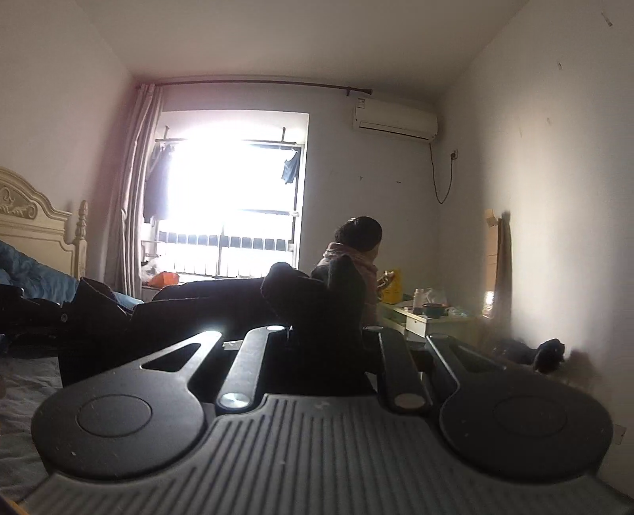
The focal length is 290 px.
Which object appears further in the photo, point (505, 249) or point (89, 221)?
point (89, 221)

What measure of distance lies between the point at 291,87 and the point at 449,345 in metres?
2.753

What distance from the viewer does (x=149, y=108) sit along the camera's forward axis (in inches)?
88.42

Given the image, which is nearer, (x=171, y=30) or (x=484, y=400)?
(x=484, y=400)

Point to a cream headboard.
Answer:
(27, 222)

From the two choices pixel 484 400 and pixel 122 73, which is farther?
pixel 122 73

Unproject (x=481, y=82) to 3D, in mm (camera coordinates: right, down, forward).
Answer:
(1128, -1156, 1641)

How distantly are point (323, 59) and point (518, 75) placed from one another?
151.1cm

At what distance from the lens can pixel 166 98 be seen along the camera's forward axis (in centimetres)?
233.2

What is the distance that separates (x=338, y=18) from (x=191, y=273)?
2.574 meters

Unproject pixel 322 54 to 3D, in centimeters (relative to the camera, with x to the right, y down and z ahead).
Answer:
(0.3, -153.2, 201.0)

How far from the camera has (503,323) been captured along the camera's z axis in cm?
139.3

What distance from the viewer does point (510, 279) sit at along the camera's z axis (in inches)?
54.49

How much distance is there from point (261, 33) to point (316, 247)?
1.751m

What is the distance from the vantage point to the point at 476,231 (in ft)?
5.772

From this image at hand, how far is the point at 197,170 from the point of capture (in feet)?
9.028

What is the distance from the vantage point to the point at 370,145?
7.836 feet

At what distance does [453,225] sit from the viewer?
204.9 centimetres
